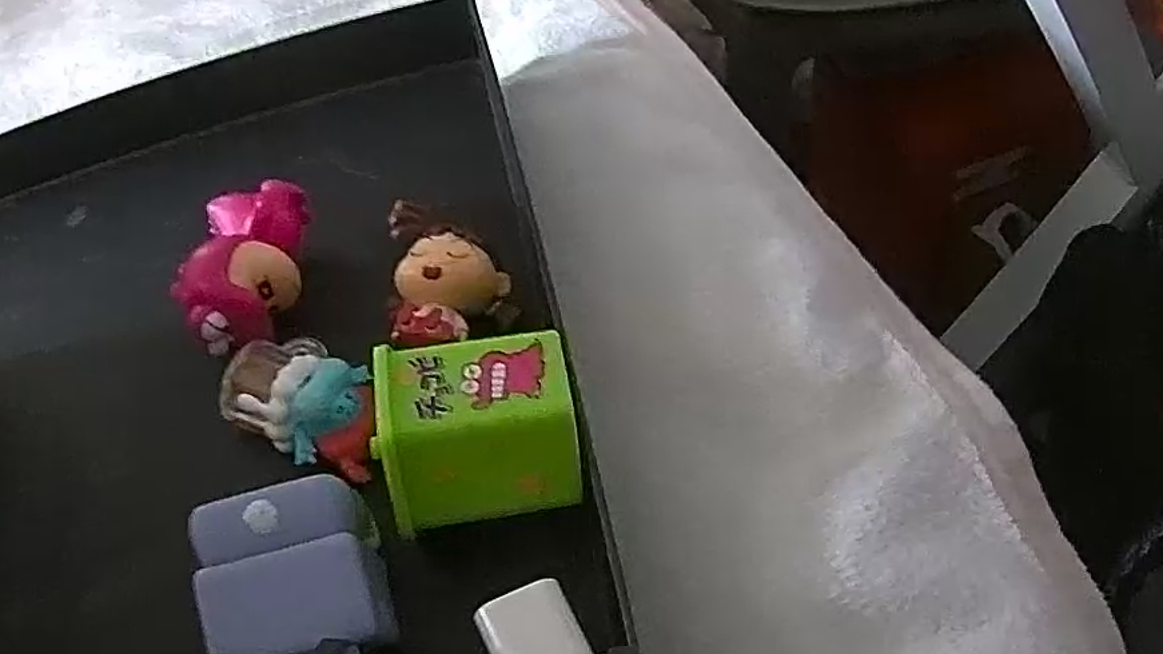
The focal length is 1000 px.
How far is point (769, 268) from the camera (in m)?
0.303
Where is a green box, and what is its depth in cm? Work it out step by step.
Pixel: (480, 429)
Opposite edges: (372, 445), (577, 420)
Apparent size = sqrt((577 - 372)^2 + (445 - 420)^2) = 207 px
True size: about 5.1 cm
Distance from the camera = focal length * true size / apparent size = 1000 * 5.1 / 207 = 24.6 cm
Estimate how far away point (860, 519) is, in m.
0.246
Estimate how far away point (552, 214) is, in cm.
33.9
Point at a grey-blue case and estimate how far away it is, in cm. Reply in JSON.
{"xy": [286, 575], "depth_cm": 23.6}
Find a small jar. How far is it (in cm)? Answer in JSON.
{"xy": [306, 402], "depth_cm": 28.8}
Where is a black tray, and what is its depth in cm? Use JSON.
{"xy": [186, 135], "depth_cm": 41.4}
